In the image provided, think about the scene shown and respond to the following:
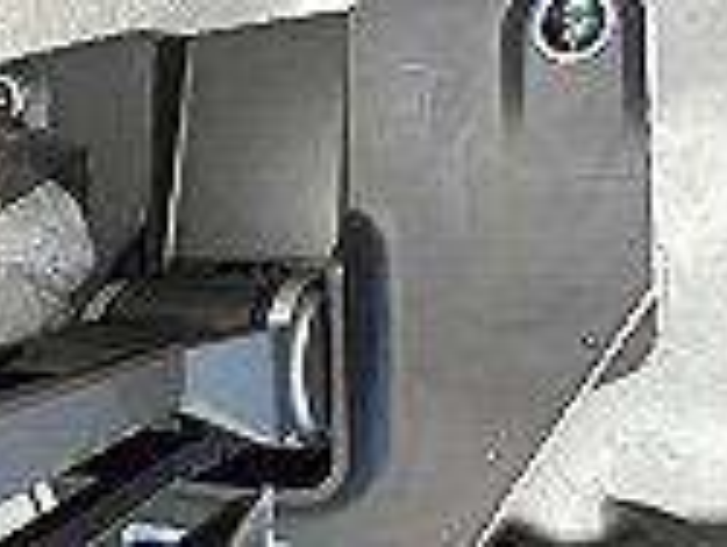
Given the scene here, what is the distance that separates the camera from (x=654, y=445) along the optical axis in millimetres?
644

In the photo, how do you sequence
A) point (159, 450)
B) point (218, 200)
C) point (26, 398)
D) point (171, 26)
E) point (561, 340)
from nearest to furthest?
point (26, 398) < point (159, 450) < point (561, 340) < point (218, 200) < point (171, 26)

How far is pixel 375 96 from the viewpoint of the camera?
1.382 feet

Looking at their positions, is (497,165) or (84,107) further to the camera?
(84,107)

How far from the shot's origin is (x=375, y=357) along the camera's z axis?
1.286ft

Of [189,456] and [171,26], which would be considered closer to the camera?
[189,456]

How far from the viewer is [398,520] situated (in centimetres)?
38.1

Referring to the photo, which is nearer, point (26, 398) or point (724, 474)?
point (26, 398)

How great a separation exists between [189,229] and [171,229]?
0.058 feet

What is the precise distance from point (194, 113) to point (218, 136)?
0.132 feet

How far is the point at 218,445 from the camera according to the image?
1.039 feet

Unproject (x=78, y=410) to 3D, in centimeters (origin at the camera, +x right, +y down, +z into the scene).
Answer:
(-11.1, 5.4, 20.6)

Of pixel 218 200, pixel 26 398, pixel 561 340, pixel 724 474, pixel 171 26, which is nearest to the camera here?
pixel 26 398

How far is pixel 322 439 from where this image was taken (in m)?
0.364

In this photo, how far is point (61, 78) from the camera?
52.9 centimetres

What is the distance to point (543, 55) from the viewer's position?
0.386 meters

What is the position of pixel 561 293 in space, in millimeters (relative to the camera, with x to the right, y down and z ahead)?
(140, 14, 371)

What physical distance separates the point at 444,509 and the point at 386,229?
209 millimetres

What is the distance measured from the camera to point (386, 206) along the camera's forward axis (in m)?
0.407

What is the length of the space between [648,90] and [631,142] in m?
0.038

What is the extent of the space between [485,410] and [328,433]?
0.113 meters

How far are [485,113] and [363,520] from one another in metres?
0.316

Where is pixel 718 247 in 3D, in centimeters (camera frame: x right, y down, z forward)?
(41.6, -3.1, 61.4)
